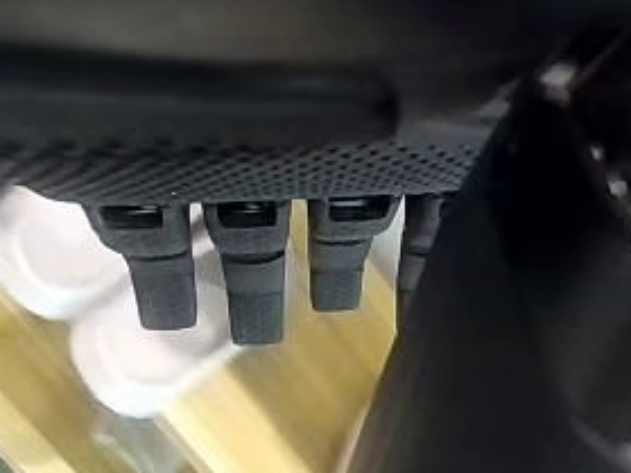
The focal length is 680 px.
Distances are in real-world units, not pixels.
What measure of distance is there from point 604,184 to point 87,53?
4.5 centimetres

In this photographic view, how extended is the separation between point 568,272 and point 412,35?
2.4cm

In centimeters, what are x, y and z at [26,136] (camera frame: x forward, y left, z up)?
(6.8, 2.9, 1.0)

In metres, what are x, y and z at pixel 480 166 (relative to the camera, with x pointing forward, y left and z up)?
(0.068, -0.016, 0.007)

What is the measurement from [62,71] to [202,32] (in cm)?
1.3

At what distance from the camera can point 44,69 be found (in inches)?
2.32

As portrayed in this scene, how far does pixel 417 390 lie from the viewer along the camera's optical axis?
0.07 m

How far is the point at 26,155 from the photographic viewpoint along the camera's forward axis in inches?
3.08

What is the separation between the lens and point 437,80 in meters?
0.06

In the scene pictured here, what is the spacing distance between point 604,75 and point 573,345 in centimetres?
2.3

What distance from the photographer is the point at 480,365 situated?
0.07m

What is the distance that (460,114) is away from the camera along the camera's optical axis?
6.7 cm

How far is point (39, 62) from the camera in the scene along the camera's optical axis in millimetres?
58

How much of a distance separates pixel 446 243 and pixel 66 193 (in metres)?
0.06

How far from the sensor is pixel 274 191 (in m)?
0.09

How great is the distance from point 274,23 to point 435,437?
44 millimetres

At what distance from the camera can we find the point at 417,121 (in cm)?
6.8

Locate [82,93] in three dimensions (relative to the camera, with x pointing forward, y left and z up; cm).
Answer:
(6.1, 2.1, 1.3)
